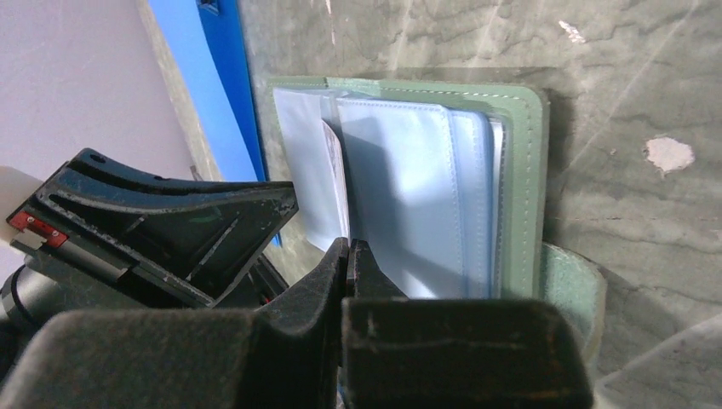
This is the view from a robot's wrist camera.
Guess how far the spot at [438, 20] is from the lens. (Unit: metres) The depth is 0.101 m.
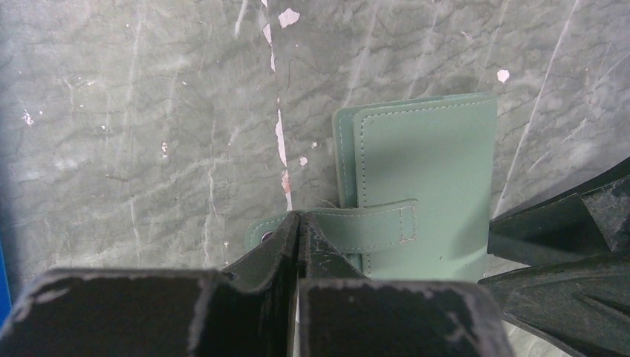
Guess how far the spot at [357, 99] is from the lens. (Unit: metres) The depth is 0.147 m.
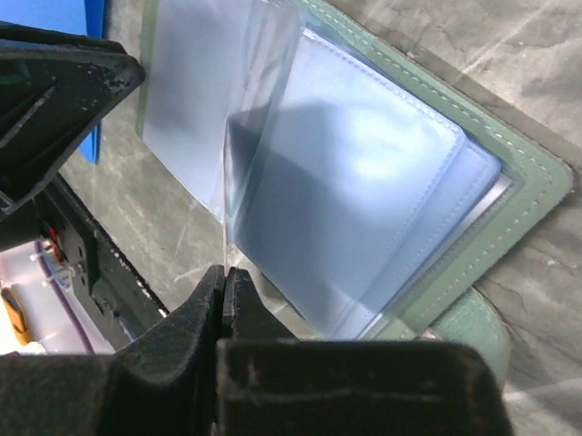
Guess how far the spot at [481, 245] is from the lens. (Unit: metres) The depth is 0.120 m.
